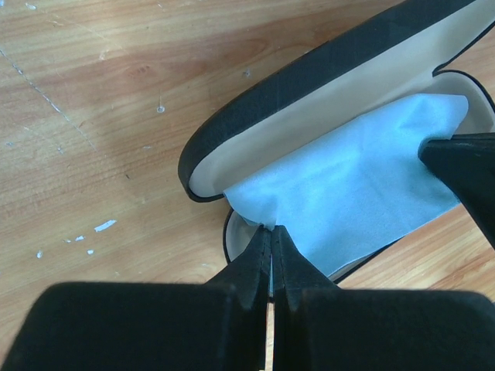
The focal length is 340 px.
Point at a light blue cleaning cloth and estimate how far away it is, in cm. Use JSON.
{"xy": [351, 191], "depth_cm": 16.5}
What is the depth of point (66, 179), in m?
0.128
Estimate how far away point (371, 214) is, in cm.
16.9
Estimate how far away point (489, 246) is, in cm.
27.3
